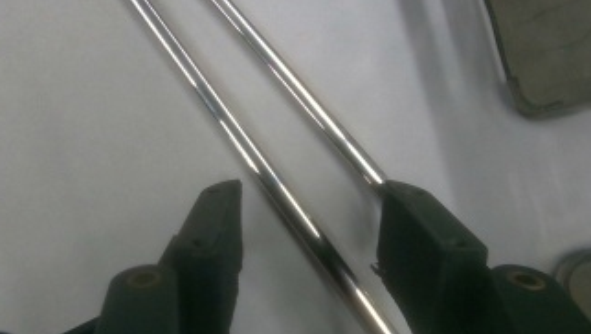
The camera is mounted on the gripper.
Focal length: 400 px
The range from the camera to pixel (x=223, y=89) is 4 in.
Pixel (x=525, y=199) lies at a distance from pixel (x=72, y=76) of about 5 in.
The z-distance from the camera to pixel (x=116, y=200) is 4 in.
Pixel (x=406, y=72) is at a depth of 5 in.
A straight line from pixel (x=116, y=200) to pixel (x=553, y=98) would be 5 in long.
